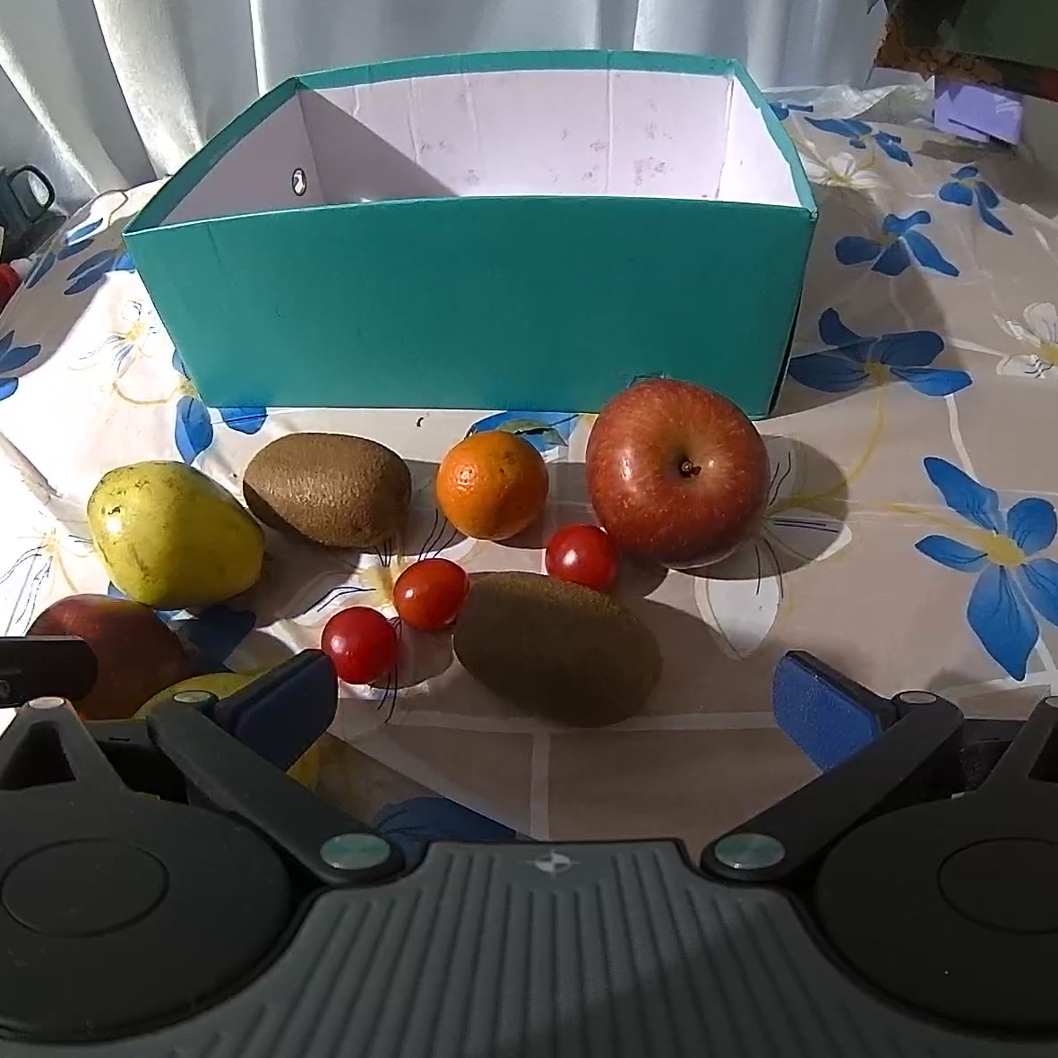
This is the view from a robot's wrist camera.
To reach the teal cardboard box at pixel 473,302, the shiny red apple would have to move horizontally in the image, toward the left.
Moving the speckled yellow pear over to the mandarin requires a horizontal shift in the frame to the right.
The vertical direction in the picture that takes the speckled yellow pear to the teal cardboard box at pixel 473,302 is up.
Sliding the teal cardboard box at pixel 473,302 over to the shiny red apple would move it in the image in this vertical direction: down.
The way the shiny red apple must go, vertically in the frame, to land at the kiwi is down.
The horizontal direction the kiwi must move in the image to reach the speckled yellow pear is left.
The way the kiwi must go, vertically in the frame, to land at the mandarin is up.
